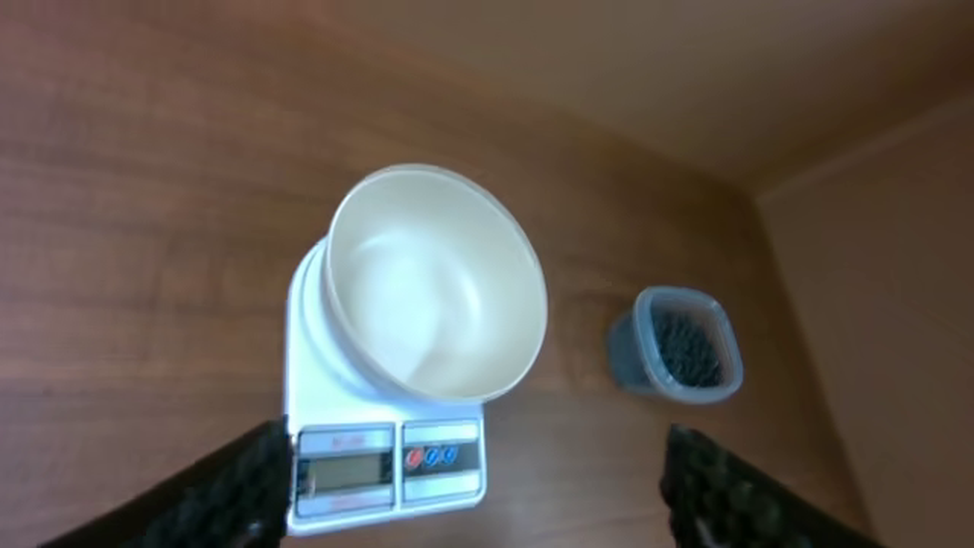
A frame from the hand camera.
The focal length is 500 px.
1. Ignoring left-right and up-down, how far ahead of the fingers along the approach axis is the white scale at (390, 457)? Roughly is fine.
18 cm
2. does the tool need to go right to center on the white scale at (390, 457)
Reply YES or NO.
NO
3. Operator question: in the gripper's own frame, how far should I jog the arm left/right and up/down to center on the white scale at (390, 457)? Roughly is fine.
left: 7 cm; down: 19 cm
